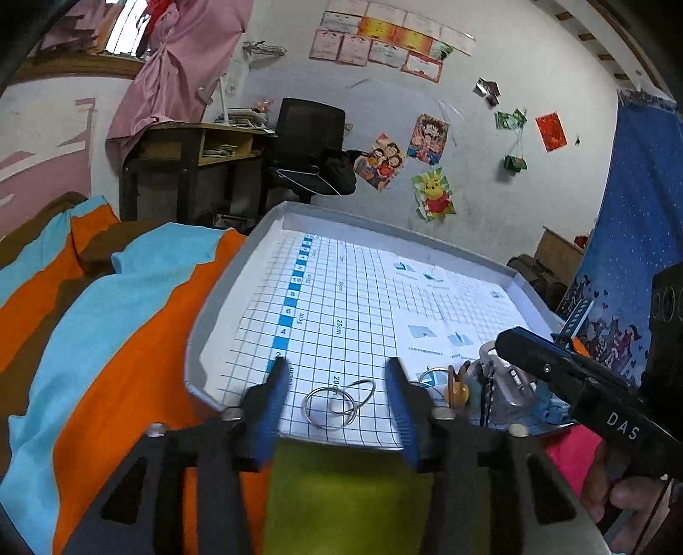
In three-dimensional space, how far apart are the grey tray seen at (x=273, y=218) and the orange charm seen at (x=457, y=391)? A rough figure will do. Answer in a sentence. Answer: distance from the grey tray seen at (x=273, y=218) to the orange charm seen at (x=457, y=391) is roughly 23 cm
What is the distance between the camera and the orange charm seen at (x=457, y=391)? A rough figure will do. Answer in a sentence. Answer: Looking through the camera, the orange charm seen at (x=457, y=391) is about 15 cm away.
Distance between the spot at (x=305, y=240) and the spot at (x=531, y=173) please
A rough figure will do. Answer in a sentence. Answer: The distance of the spot at (x=305, y=240) from the spot at (x=531, y=173) is about 238 cm.
